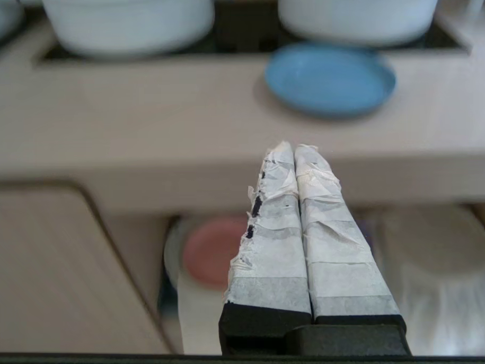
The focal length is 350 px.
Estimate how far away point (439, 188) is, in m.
0.47
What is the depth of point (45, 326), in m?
0.65
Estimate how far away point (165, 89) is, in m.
0.52
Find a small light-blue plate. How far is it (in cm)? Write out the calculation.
Location: (333, 80)
Edge pixels: (265, 73), (394, 88)
Span in the image = sqrt((394 - 265)^2 + (88 - 73)^2) = 130 px
Real span: about 19.2 cm
Depth = focal length * real span / span in the image = 350 * 19.2 / 130 = 51.7 cm
